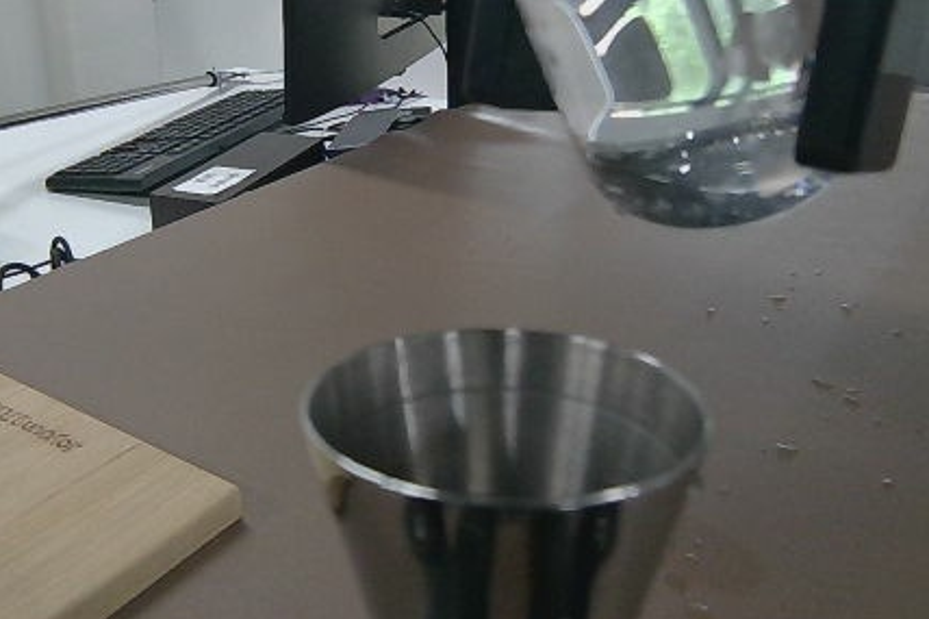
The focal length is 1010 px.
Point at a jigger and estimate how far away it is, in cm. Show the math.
Position in the image: (506, 472)
Edge pixels: (339, 528), (669, 528)
Apparent size = 669 - 339 = 330 px
Physical size ≈ 6.0 cm
Distance = focal length · physical size / apparent size = 1010 · 6.0 / 330 = 18.4 cm
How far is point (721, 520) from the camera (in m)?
0.45
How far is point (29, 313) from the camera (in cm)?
65.4
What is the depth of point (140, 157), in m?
1.22
